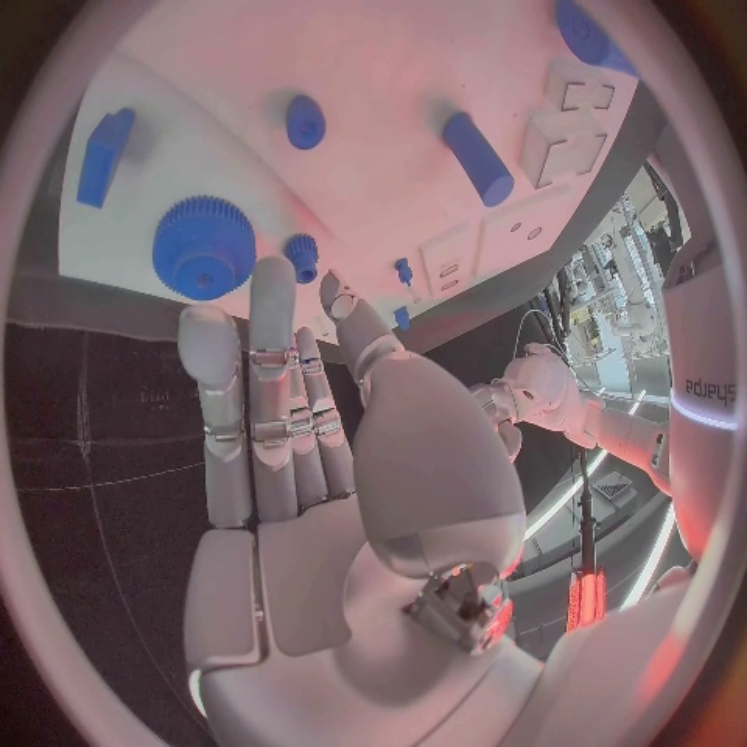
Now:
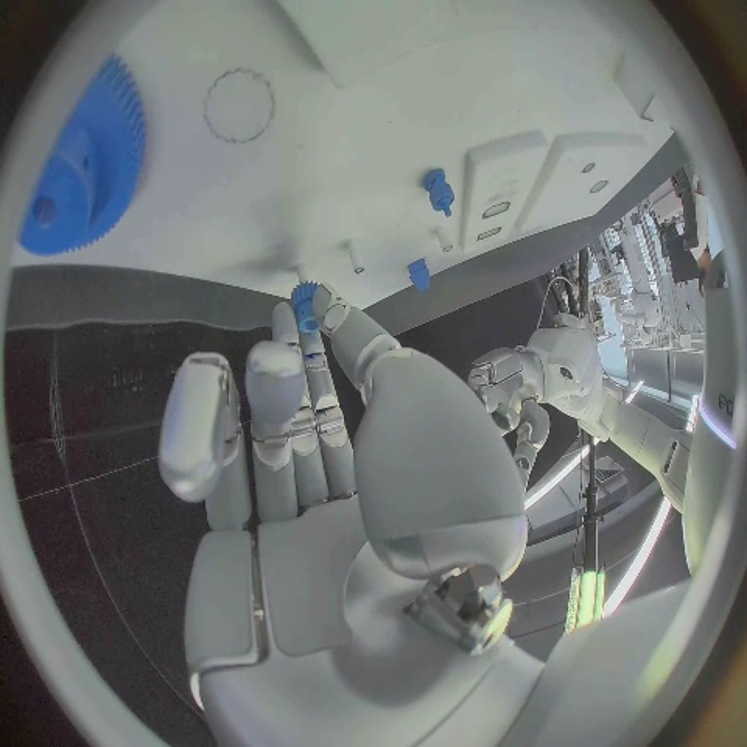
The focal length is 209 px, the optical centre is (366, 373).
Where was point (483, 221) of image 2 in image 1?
[441, 279]
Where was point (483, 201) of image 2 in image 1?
[437, 268]
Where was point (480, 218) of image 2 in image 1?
[438, 278]
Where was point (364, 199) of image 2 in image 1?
[359, 278]
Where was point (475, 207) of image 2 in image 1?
[432, 273]
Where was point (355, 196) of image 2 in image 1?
[354, 278]
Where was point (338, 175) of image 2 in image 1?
[344, 269]
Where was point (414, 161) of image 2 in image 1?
[387, 256]
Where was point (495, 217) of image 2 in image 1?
[450, 275]
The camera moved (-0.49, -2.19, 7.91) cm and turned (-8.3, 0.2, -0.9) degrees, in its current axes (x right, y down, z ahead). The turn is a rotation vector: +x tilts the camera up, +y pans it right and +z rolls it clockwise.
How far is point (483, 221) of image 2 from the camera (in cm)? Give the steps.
In image 1: (441, 279)
Lens distortion: too large to triangulate
Depth by eye ≈ 14.1 cm
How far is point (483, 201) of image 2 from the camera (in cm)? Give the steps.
In image 1: (437, 268)
Lens distortion: too large to triangulate
Depth by eye ≈ 11.5 cm
